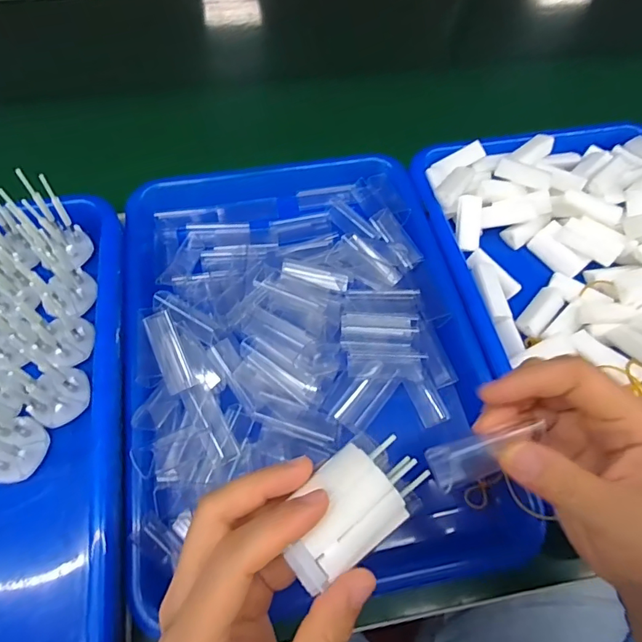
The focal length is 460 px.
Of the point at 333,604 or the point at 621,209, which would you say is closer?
the point at 333,604

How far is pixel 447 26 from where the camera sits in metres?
1.29

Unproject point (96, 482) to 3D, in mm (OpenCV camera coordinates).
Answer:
(-130, 93, 266)

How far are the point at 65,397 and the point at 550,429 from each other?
0.962 ft

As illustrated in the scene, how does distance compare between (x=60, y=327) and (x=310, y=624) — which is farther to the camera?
(x=60, y=327)

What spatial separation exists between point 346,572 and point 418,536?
214 mm

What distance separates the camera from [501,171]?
412 millimetres

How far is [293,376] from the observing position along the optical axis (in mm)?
328

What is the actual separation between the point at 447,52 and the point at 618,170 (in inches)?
46.10

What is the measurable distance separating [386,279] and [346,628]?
228mm

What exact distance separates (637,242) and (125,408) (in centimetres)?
40.4

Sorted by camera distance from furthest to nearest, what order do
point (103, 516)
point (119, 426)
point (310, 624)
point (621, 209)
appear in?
point (621, 209) > point (119, 426) > point (103, 516) > point (310, 624)

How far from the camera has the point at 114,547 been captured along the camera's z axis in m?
0.26

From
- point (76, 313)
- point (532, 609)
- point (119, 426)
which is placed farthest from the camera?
point (532, 609)

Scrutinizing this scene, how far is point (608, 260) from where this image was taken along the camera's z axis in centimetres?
37.7

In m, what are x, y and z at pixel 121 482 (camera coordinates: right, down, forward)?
(-0.123, 0.099, 0.284)

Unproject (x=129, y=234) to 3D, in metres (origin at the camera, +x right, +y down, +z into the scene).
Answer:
(-0.159, -0.072, 0.370)

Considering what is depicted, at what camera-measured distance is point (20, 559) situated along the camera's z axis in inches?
10.67

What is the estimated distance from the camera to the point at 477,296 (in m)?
0.35

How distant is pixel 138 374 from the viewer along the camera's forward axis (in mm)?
312

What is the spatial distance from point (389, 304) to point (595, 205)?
191 mm

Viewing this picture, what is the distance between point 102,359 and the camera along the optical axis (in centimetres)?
30.7
